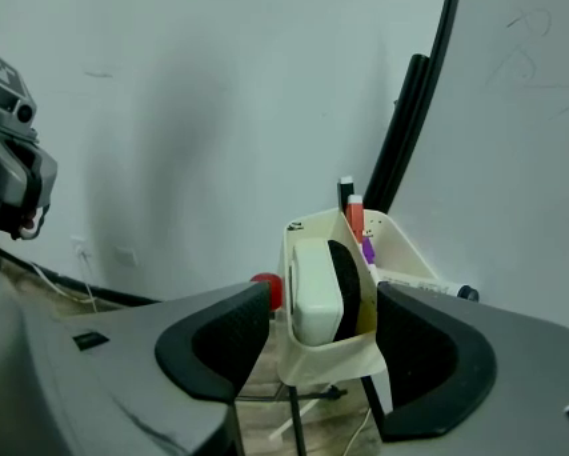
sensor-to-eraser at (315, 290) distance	10 centimetres.
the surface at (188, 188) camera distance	65 centimetres.
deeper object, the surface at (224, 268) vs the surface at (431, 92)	The surface at (224, 268).
